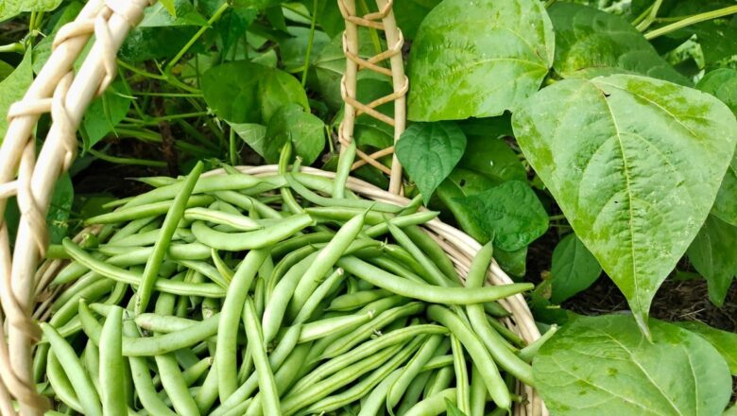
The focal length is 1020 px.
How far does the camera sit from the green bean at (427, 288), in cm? 66.7 centimeters from the camera.
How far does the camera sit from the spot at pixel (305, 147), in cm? 79.6 centimeters from the camera.
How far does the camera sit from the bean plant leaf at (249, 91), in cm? 82.2 centimeters from the camera.
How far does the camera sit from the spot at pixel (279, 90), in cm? 82.6 centimeters from the camera.
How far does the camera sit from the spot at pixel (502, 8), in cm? 72.2 centimeters from the camera.
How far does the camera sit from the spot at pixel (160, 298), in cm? 68.1 centimeters from the camera.
